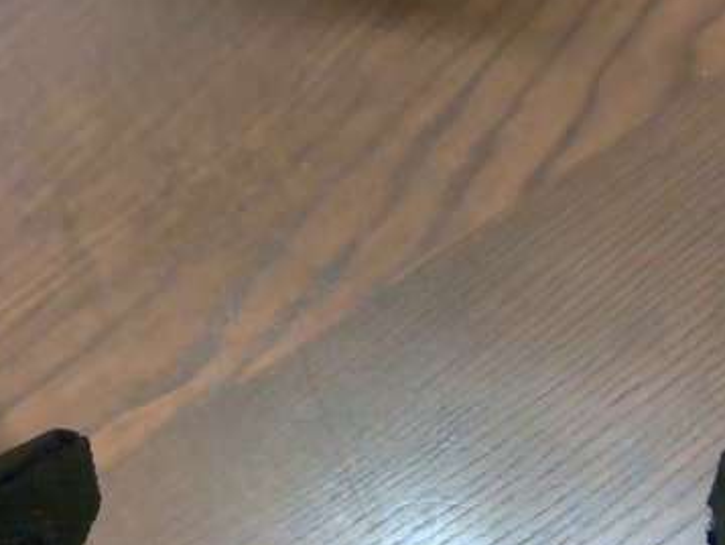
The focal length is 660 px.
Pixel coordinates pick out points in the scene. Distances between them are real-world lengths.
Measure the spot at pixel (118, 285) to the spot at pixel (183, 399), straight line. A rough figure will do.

The 3D distance between the spot at pixel (118, 285) and the spot at pixel (183, 399) comes to 56mm.

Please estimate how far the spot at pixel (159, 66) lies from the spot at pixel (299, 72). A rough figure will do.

The real-world distance between the spot at pixel (159, 66) and the spot at pixel (299, 72) is approximately 61mm.

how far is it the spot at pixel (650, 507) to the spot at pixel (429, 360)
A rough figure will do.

The real-world distance between the spot at pixel (650, 507) and the spot at pixel (429, 360) is approximately 105mm.

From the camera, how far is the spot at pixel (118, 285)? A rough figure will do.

The camera sees the spot at pixel (118, 285) at a depth of 289mm.

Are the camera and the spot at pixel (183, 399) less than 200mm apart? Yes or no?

no

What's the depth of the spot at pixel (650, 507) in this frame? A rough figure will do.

The range from the camera to the spot at pixel (650, 507) is 258mm.

